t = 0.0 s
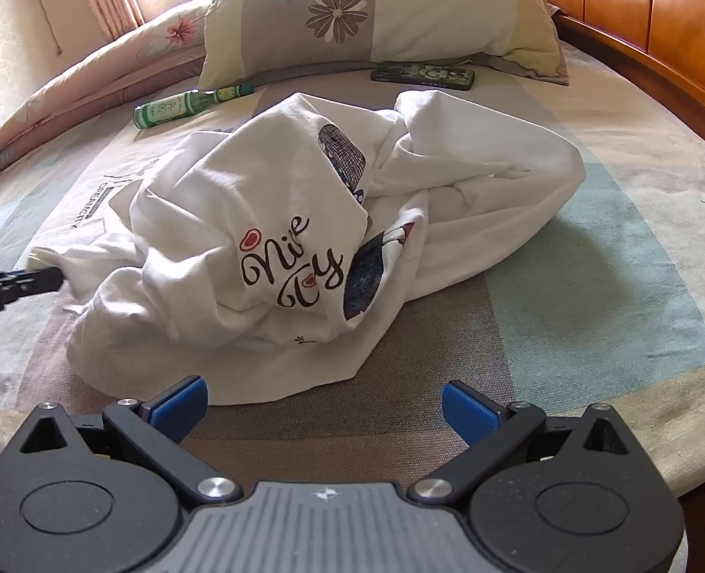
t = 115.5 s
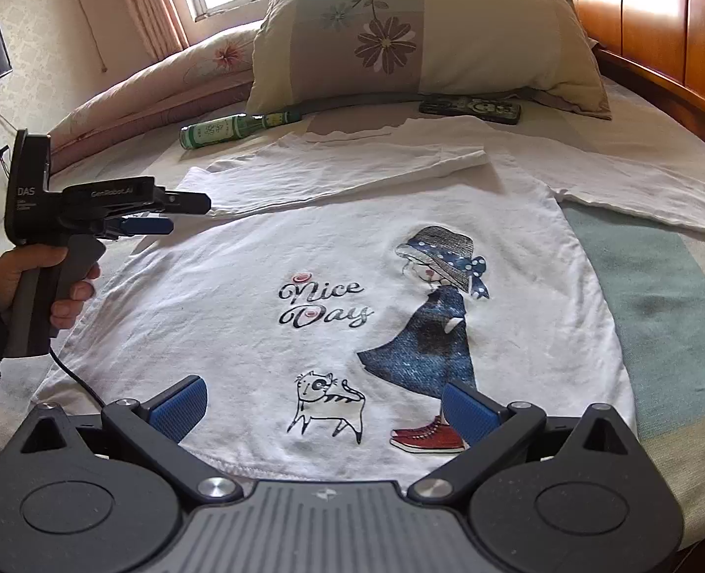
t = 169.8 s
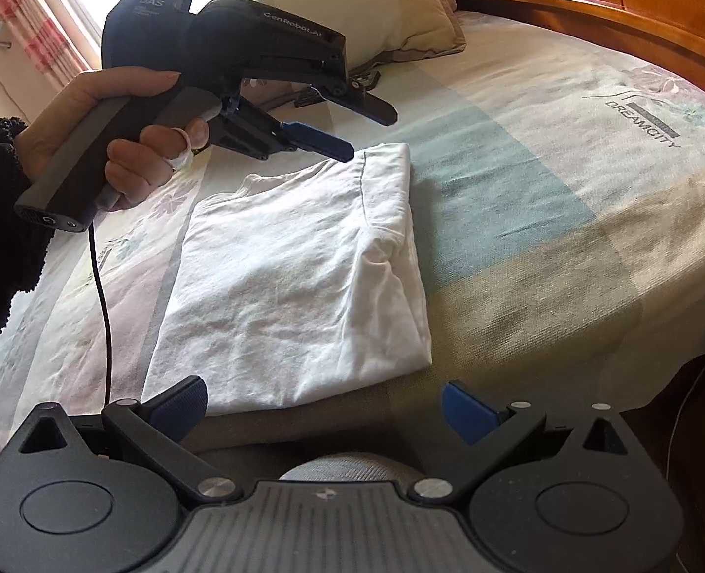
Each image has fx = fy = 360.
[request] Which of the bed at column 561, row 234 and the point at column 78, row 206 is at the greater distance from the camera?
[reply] the bed at column 561, row 234
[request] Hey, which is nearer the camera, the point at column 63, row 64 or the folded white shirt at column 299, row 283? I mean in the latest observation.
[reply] The folded white shirt at column 299, row 283, by the look of it.
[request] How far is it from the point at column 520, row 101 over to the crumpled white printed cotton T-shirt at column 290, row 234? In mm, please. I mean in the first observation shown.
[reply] Close to 418 millimetres.
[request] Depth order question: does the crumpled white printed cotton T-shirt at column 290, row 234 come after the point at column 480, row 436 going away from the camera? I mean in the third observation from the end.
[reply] Yes.
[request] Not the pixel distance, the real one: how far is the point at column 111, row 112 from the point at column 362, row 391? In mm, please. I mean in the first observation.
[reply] About 1016 millimetres apart.
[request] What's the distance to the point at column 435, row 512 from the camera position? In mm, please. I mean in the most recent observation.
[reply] It's roughly 50 millimetres from the lens.
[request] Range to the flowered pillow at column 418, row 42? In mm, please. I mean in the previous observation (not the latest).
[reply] Estimated at 499 millimetres.
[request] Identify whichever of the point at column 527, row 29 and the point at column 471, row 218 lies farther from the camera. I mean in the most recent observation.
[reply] The point at column 527, row 29.
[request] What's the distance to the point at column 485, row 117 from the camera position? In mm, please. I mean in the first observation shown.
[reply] I'd say 236 millimetres.
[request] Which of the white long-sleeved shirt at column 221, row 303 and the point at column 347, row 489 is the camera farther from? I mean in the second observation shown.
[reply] The white long-sleeved shirt at column 221, row 303 is the more distant one.
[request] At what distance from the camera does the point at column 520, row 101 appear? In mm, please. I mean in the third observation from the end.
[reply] The camera is 420 millimetres from the point at column 520, row 101.
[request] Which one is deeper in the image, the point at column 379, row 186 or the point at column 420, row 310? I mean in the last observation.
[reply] That would be the point at column 379, row 186.
